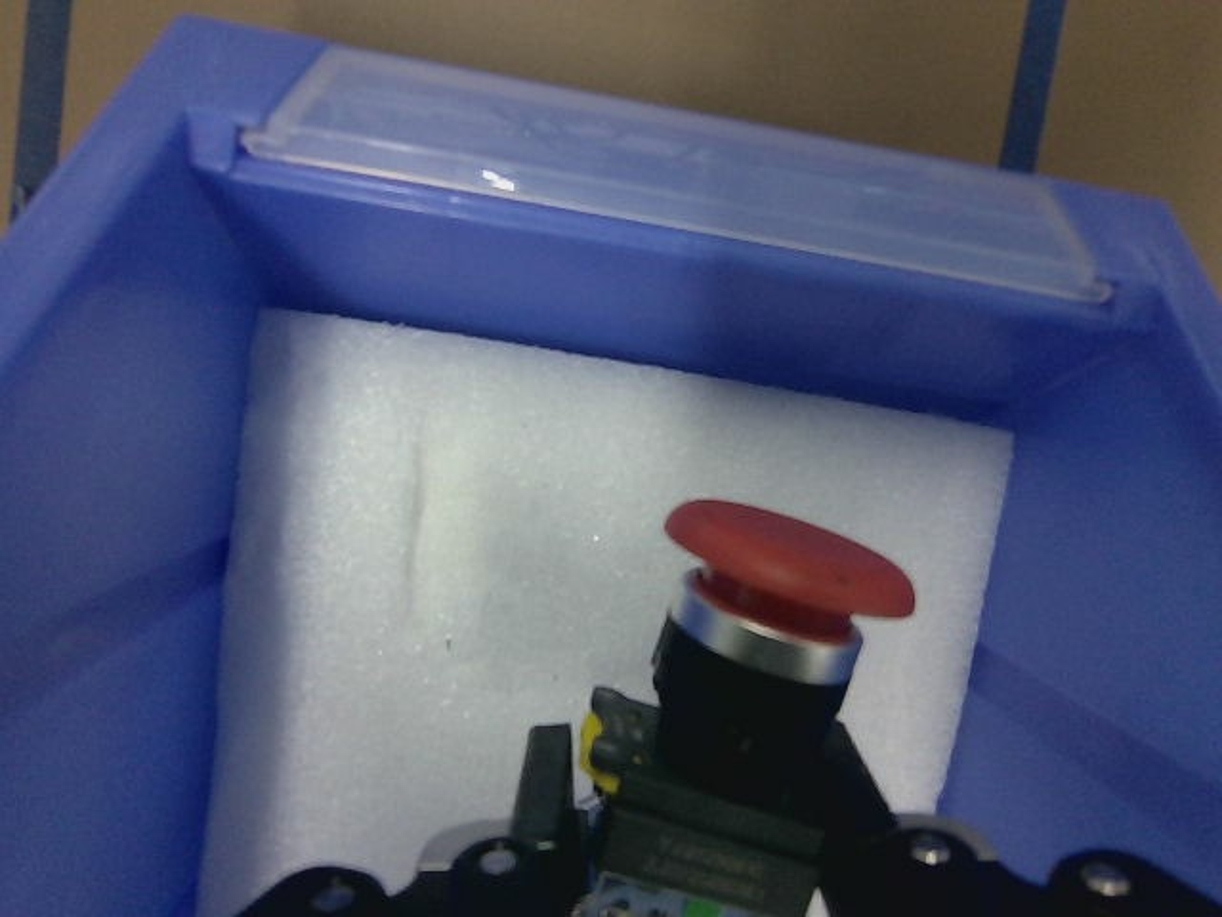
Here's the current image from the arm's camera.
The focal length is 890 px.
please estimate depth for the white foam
about 19.7cm
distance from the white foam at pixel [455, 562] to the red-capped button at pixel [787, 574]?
about 8.6cm
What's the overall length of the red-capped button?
about 4.1cm
